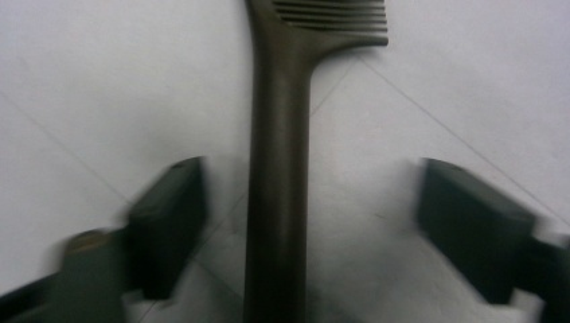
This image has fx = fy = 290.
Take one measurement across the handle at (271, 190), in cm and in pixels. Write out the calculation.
Actual size ≈ 1.8 cm
Endpoints: (249, 190), (307, 192)
Apparent size = √((307 - 249)² + (192 - 190)²) = 58 px
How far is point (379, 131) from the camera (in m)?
0.10
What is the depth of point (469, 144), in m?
0.10
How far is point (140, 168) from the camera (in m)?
0.10
